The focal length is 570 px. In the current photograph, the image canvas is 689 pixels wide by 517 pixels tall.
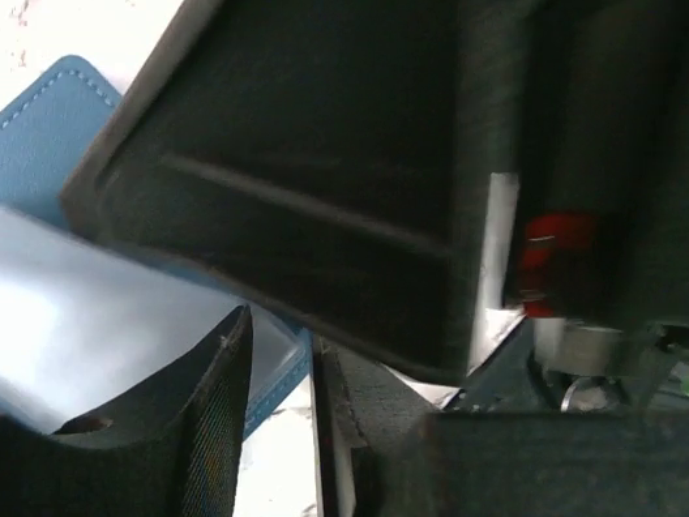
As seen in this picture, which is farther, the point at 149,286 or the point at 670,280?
the point at 149,286

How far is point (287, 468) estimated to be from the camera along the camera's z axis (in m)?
0.184

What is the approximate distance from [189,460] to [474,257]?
0.134ft

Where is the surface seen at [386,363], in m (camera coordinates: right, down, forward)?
(0.006, 0.015, 0.081)

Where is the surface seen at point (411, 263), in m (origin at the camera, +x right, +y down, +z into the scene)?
(0.009, 0.001, 0.075)

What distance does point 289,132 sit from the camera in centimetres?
7.6

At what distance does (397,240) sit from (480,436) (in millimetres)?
43

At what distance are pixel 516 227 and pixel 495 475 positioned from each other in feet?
0.150

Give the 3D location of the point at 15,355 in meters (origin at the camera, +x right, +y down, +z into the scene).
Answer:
(-0.084, 0.025, 0.139)

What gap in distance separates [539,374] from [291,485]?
0.119 metres

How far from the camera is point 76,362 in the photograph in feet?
0.486

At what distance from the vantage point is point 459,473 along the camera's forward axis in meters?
0.032

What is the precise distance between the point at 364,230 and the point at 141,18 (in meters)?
0.115

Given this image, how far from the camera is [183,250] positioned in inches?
3.79

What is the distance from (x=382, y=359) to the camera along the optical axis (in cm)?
8.1

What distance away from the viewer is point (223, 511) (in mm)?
90

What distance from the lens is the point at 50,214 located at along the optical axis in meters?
0.143

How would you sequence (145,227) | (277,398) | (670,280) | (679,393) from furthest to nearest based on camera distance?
1. (679,393)
2. (277,398)
3. (145,227)
4. (670,280)

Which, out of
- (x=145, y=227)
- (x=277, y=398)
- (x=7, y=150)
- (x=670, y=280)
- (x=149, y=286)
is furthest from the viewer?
(x=277, y=398)

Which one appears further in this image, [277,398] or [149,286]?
[277,398]

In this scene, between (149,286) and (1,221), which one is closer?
(1,221)

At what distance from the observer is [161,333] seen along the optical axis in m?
0.162

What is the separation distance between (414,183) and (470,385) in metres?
0.171
